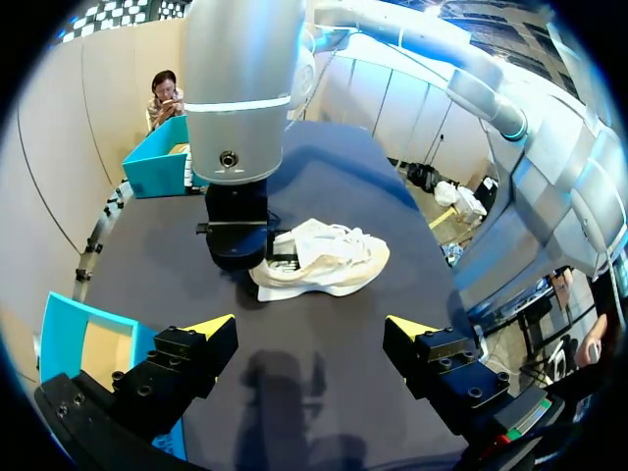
Is distance camera to the shoe located at [330, 259] smaller than 0.2 metres? (Y/N) N
Distance of the shoe located at [330, 259] relative to pixel [215, 315]? (Unit: meters) 0.234 metres
between pixel [432, 185] and pixel [215, 315] which is further from camera Pixel [432, 185]
Estimate the distance that separates pixel [349, 140] and pixel [423, 178]. (Unit: meters) 1.745 metres
the depth at pixel [375, 100]? (Unit: meters) 1.780 metres
Has pixel [349, 140] got more than 0.5 metres of space between it and the camera? (Y/N) Y
